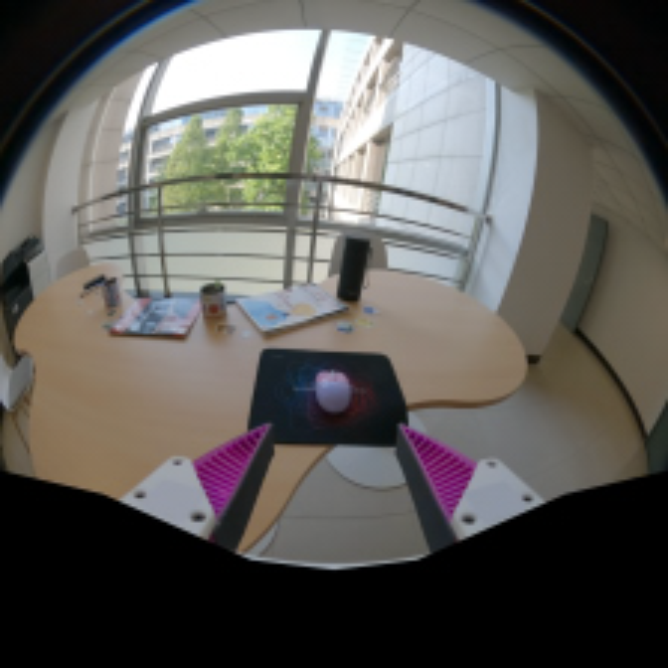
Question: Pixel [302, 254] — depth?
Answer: 194 cm.

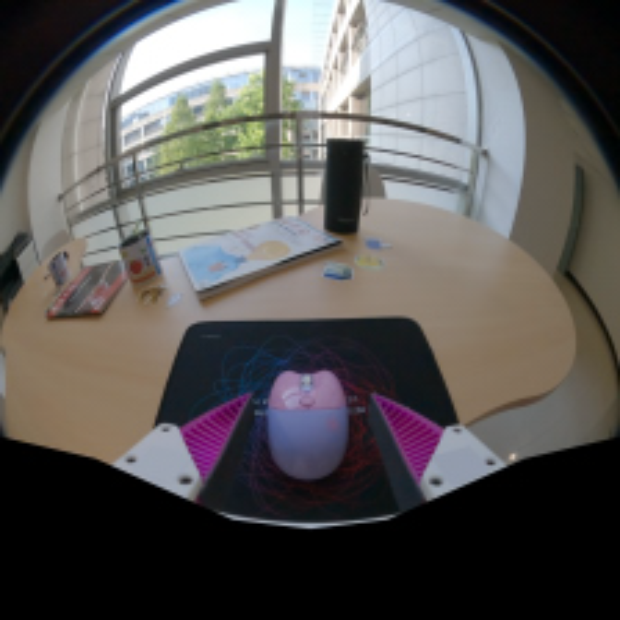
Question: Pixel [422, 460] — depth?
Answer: 8 cm.

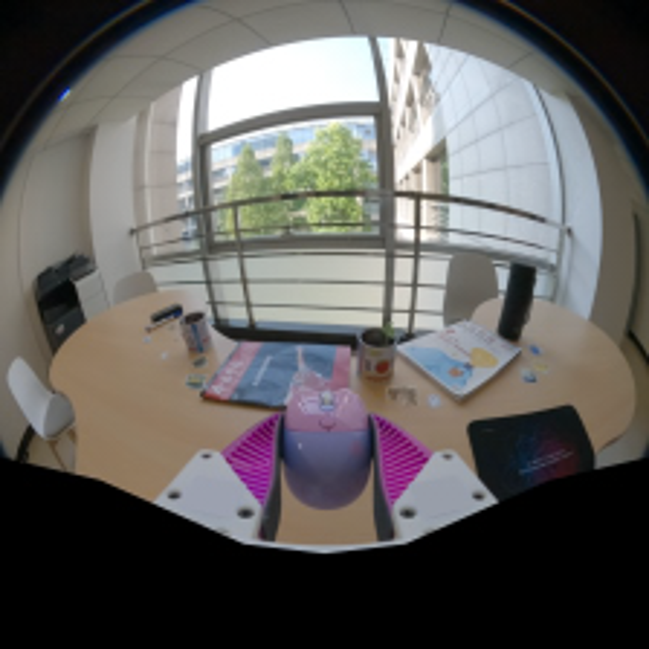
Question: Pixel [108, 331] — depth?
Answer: 72 cm.

